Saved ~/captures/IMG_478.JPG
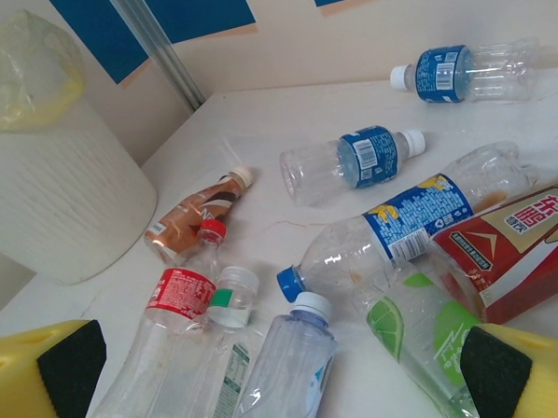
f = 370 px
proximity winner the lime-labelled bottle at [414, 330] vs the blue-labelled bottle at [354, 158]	the lime-labelled bottle
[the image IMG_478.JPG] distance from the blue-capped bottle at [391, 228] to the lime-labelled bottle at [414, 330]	0.09 metres
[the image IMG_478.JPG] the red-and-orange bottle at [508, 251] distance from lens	0.24 metres
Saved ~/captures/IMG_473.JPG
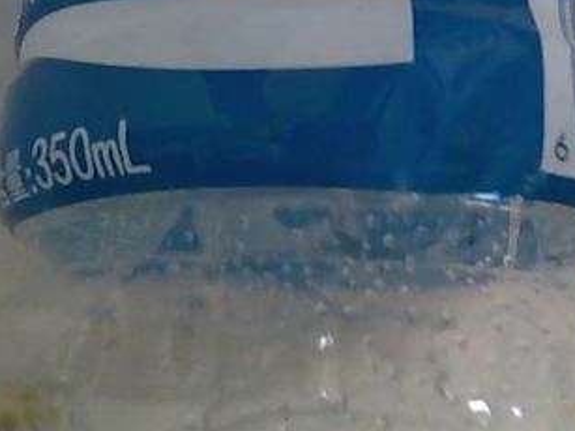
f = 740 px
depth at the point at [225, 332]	0.07 metres
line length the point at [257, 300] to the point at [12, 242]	0.06 metres
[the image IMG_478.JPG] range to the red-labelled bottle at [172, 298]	0.35 metres
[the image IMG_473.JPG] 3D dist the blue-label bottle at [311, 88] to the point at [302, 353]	0.03 metres
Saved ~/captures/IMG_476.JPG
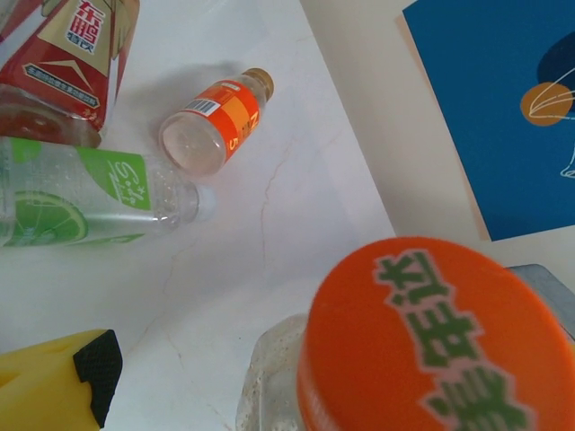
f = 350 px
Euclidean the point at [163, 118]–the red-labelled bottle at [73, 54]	0.12 metres
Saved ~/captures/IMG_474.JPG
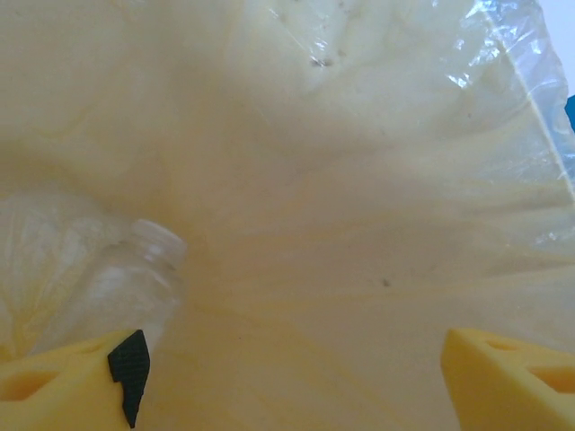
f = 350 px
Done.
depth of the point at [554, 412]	0.06 metres
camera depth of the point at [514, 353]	0.08 metres
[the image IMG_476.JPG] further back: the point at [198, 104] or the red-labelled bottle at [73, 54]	the point at [198, 104]
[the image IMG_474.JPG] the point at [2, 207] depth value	0.18 metres
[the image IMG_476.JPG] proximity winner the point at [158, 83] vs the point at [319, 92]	the point at [158, 83]
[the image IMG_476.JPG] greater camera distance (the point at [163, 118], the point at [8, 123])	the point at [163, 118]
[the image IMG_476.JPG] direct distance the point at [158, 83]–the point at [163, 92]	0.01 metres
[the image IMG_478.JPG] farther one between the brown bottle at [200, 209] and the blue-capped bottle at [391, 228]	the brown bottle
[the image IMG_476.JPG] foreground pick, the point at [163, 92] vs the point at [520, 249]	the point at [163, 92]
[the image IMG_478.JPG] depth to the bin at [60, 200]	0.46 metres
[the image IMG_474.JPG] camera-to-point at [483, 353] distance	0.08 metres
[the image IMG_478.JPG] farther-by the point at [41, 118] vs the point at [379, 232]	0.11 metres
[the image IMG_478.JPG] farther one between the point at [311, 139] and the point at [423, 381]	the point at [311, 139]
